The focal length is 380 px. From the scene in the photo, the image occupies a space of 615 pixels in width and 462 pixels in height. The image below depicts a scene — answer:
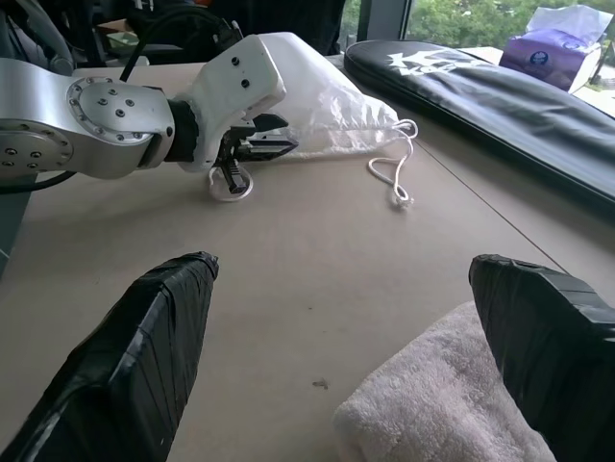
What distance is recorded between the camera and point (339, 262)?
281mm

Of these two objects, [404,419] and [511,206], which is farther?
[511,206]

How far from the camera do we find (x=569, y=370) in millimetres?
64

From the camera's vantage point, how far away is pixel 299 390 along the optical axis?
20.8cm

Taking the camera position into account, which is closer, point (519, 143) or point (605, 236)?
point (605, 236)

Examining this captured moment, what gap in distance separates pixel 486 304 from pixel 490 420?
0.095m

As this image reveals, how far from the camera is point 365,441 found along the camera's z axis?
150 mm

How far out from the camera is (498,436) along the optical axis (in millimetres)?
153

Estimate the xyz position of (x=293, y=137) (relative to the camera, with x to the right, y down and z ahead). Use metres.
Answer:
(-0.010, -0.097, 0.372)

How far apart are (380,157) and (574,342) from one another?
0.355 metres

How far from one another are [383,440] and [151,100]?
247 millimetres

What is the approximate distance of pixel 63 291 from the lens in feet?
0.824

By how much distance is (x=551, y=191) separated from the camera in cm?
36.4

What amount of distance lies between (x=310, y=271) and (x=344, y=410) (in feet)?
0.407

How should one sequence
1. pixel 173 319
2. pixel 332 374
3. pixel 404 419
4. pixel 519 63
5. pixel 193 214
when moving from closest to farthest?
pixel 173 319 → pixel 404 419 → pixel 332 374 → pixel 193 214 → pixel 519 63

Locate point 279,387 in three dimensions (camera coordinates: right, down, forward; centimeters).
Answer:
(-1.4, 8.4, 20.9)

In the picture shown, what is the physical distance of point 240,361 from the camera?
8.64 inches

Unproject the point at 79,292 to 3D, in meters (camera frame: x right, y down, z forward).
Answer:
(-0.152, 0.038, 0.252)

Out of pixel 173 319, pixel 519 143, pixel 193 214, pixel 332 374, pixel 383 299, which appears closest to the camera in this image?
pixel 173 319

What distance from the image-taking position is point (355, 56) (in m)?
0.565

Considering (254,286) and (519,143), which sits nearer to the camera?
(254,286)

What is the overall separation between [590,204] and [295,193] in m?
0.264
